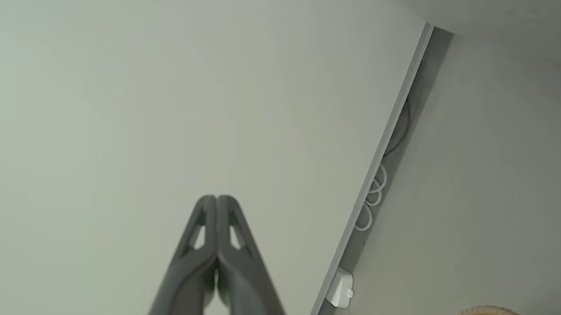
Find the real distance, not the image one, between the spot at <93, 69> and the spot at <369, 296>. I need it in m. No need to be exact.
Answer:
0.78m
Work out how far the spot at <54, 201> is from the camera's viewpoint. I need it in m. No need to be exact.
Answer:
0.62m
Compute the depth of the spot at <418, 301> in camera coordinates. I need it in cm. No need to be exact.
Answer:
69cm
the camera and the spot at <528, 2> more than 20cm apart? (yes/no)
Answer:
Yes
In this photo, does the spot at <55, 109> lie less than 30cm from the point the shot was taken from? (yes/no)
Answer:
No
